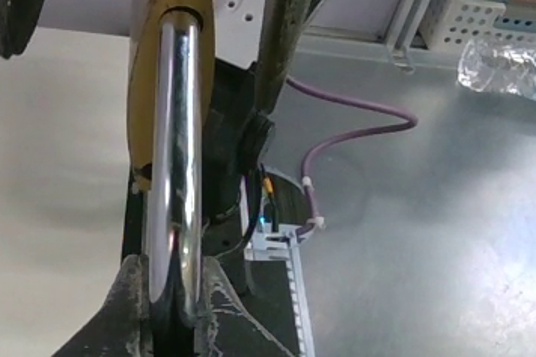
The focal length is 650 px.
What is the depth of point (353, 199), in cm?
60.2
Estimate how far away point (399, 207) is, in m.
0.604
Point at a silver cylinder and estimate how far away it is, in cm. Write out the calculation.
Pixel: (175, 226)
Opposite edges: (173, 11), (173, 314)
Size in the image = 314 - 11 = 303 px
Physical size ≈ 5.2 cm
Distance = focal length * physical size / size in the image = 650 * 5.2 / 303 = 11.2 cm
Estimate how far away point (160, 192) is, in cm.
10.6
